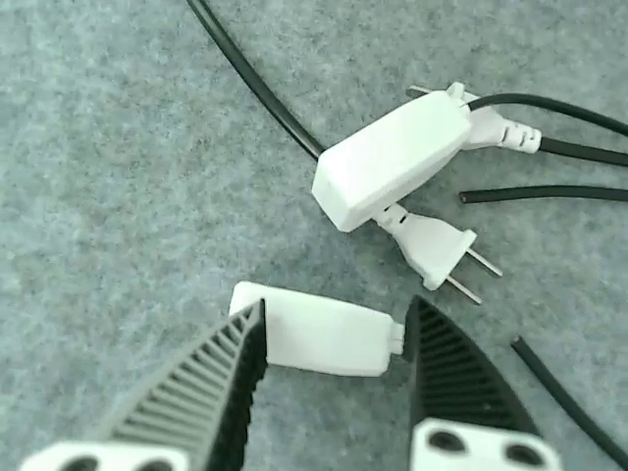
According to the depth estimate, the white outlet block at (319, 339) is 13 cm from the camera.
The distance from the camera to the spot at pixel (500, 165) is 18 cm.
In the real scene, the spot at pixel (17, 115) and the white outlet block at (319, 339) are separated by 13 cm, point to point.
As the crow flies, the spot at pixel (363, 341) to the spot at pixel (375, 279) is 4 cm.
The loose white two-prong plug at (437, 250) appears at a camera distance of 16 cm.
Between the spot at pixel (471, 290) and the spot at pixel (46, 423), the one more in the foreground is the spot at pixel (46, 423).
